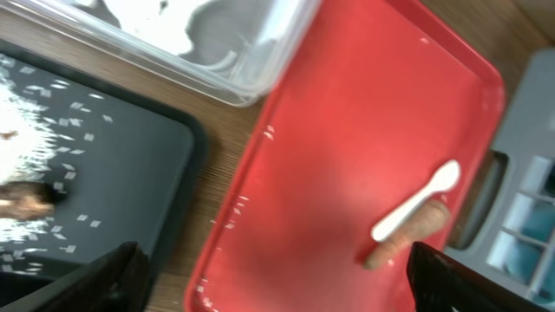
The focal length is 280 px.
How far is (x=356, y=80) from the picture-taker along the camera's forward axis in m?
0.31

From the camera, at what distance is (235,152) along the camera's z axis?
0.28 metres

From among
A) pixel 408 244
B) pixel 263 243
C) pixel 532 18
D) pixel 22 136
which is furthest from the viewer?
pixel 532 18

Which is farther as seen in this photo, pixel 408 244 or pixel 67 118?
pixel 408 244

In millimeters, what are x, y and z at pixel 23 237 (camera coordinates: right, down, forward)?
(-207, 66, 227)

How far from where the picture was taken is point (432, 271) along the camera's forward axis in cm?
8.0

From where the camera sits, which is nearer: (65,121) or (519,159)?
(65,121)

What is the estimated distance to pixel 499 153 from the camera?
15.60 inches

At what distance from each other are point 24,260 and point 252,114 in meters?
0.23

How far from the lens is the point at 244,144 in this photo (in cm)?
28.0

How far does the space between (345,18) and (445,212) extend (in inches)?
10.53

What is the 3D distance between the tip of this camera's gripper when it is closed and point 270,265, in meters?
0.23

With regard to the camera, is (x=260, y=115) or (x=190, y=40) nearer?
(x=190, y=40)

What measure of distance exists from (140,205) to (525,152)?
1.516ft

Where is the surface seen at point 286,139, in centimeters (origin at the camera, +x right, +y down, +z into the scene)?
(0.9, -1.8, 29.1)

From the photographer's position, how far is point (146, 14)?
0.691 feet

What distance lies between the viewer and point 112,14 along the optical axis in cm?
21.3

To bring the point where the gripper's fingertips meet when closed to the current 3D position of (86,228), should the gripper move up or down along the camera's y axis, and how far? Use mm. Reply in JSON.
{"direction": "down", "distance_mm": 28}

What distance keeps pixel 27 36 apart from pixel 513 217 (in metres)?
0.54

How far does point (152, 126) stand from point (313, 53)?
0.563 feet

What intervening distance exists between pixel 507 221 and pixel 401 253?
13.9 cm

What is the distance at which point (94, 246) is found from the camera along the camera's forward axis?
0.806 feet

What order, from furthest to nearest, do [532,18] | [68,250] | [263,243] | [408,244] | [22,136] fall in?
[532,18] > [408,244] > [263,243] > [68,250] > [22,136]

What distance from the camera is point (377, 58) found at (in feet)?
1.03

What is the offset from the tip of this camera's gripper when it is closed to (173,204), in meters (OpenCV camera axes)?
(-0.096, 0.010, 0.167)

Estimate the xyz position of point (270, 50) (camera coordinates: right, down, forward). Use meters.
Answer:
(-0.005, -0.076, 0.201)

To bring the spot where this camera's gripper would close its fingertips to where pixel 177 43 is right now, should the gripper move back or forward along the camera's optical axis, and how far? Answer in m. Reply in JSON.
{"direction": "forward", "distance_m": 0.124}
